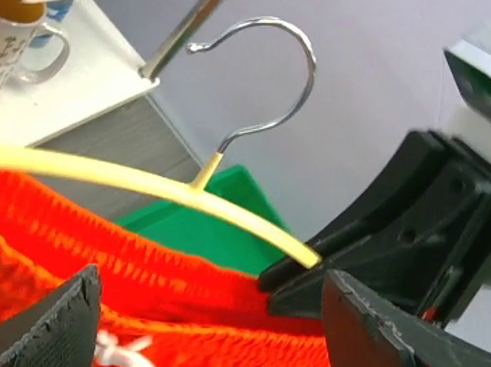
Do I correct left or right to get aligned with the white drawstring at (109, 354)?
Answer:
left
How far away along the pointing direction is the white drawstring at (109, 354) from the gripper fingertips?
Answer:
1.1in
